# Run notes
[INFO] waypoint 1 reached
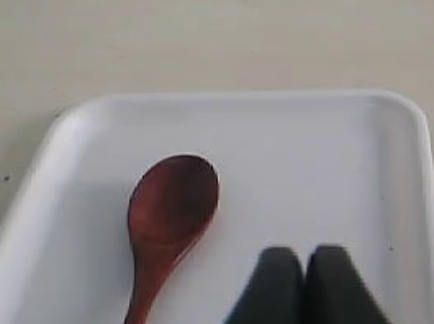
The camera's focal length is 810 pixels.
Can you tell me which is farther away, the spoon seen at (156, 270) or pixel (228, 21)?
Pixel (228, 21).
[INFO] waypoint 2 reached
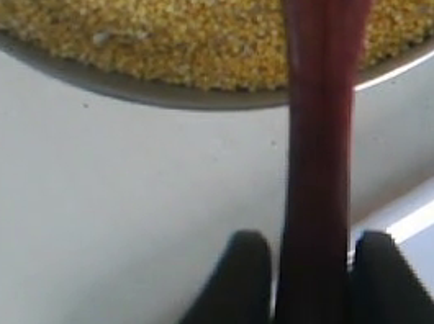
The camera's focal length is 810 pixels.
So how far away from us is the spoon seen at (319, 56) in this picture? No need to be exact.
About 0.10 m.
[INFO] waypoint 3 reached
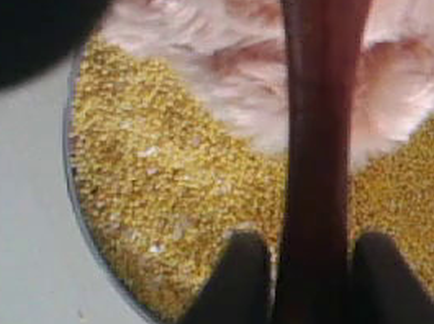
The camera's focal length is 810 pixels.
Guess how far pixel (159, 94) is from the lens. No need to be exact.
Roughly 0.23 m from the viewpoint.
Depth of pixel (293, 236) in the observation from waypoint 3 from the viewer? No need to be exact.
Estimated at 0.10 m.
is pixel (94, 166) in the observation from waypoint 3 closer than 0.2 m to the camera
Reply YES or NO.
NO
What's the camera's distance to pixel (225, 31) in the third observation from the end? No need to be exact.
Approximately 0.50 m.
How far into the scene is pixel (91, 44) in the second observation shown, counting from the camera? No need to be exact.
About 0.16 m from the camera.
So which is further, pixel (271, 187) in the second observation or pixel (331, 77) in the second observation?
Probably pixel (271, 187) in the second observation.
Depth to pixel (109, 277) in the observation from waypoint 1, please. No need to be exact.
0.36 m from the camera.
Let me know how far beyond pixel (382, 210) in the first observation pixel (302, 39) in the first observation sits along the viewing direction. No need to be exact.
By about 0.12 m.
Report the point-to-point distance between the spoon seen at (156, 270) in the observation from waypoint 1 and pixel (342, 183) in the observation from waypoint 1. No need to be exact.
~0.10 m
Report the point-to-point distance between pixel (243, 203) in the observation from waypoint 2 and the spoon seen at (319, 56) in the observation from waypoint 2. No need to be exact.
The distance is about 0.15 m.
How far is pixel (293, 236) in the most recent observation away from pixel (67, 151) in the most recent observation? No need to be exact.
Straight line: 0.14 m.
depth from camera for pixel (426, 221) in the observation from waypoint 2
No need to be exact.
About 0.25 m from the camera.
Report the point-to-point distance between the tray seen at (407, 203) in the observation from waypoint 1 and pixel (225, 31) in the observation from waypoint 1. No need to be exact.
Estimated: 0.19 m.
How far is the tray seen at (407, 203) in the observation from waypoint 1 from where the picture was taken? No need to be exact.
0.37 m.
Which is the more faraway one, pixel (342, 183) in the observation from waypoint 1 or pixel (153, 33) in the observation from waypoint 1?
It's pixel (153, 33) in the observation from waypoint 1.
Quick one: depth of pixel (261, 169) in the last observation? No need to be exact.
Estimated at 0.25 m.
